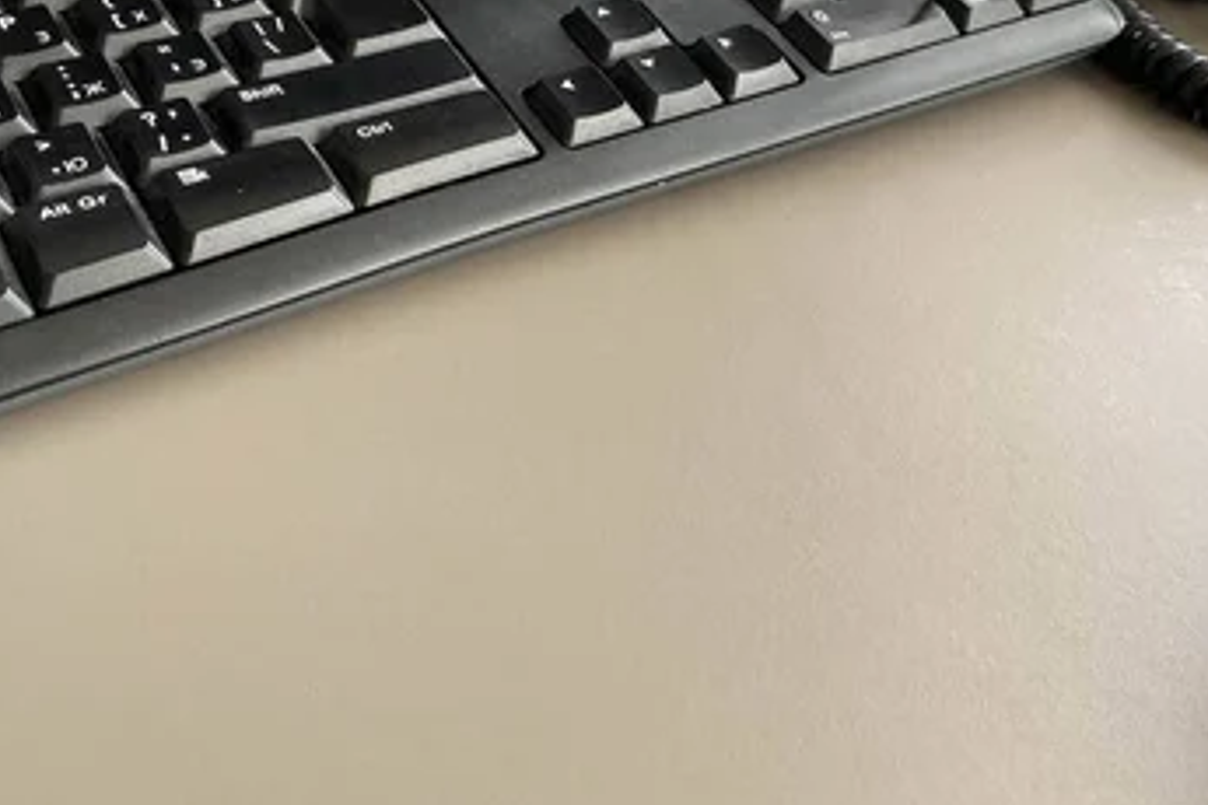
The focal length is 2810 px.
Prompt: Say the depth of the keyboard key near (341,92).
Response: 50.8 centimetres

